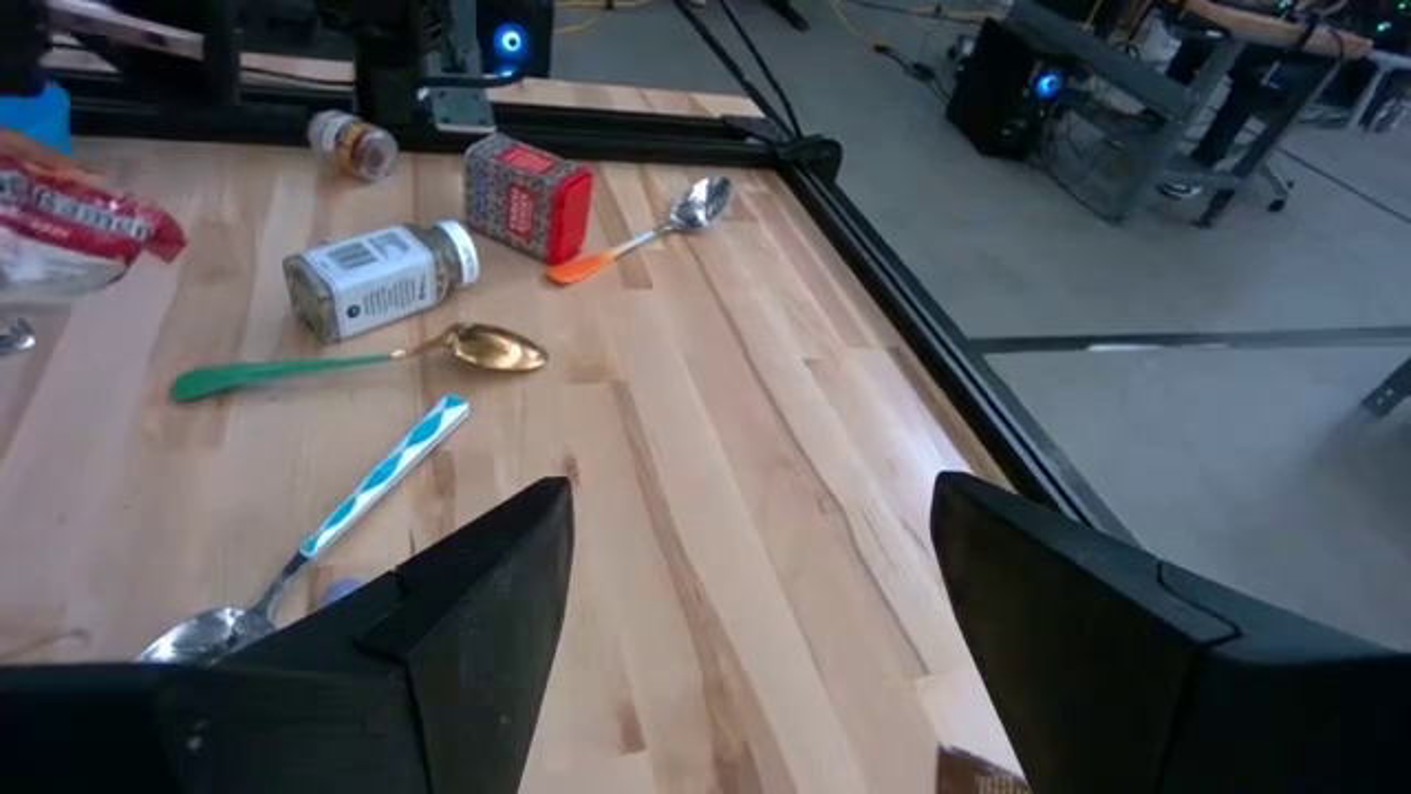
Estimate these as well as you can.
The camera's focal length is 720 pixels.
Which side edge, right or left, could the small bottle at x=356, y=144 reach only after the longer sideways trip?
right
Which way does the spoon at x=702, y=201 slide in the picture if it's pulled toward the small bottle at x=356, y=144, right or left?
left
